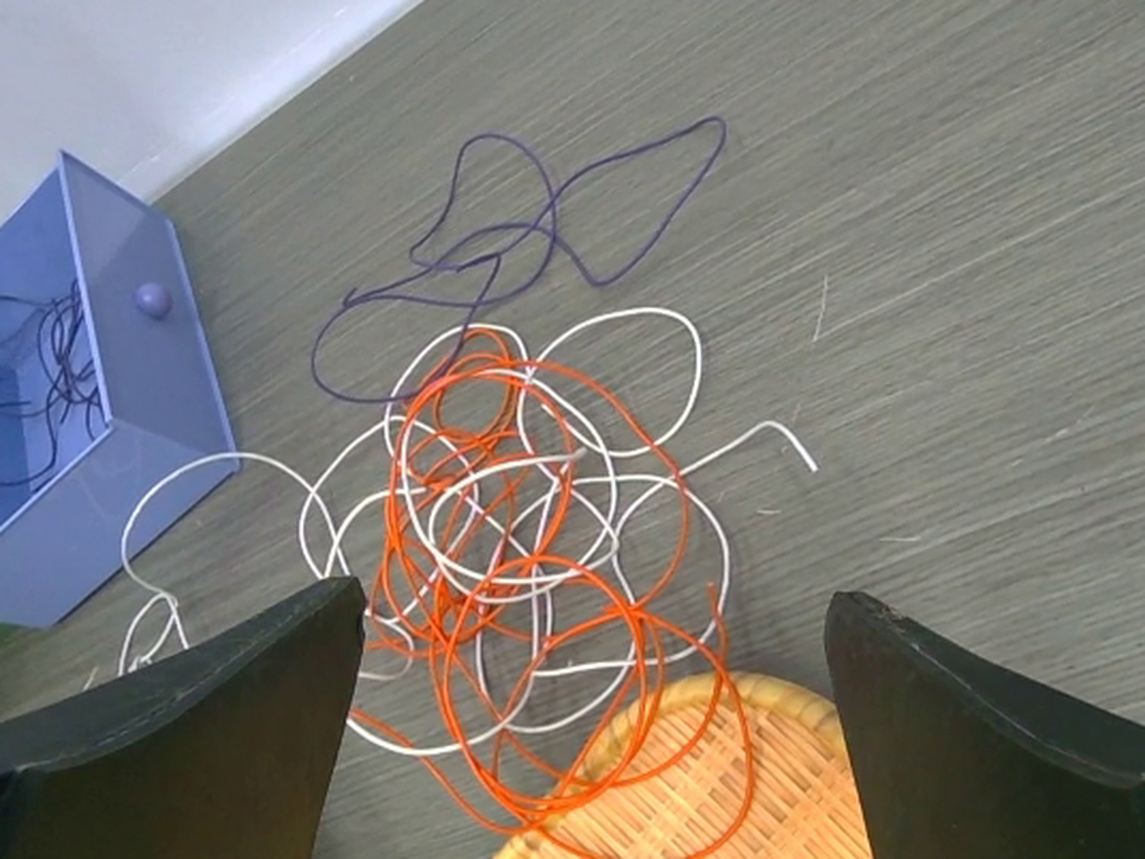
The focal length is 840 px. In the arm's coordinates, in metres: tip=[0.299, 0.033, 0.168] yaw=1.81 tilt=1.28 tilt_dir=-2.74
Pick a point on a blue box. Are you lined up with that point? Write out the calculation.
Blue box: pixel (11, 554)
Going straight down, the gripper lands at: (798, 702)
Offset right in the picture ≈ -0.388 m
Offset up in the picture ≈ 0.092 m
Picture right, in the arm's axes = (cos(yaw), sin(yaw)) = (cos(1.81), sin(1.81)) = (-0.237, 0.972)
Picture up, in the arm's axes = (-sin(yaw), cos(yaw)) = (-0.972, -0.237)
Move = offset right × picture right + offset up × picture up = -0.388 × (-0.237, 0.972) + 0.092 × (-0.972, -0.237) = (0.003, -0.399) m
Goal = tip + move = (0.299, 0.033) + (0.003, -0.399) = (0.302, -0.366) m
Distance to move = √(0.003² + (-0.399)²) = 0.399 m
Lined up (within 0.02 m)? 0.399 ≥ 0.02, so no
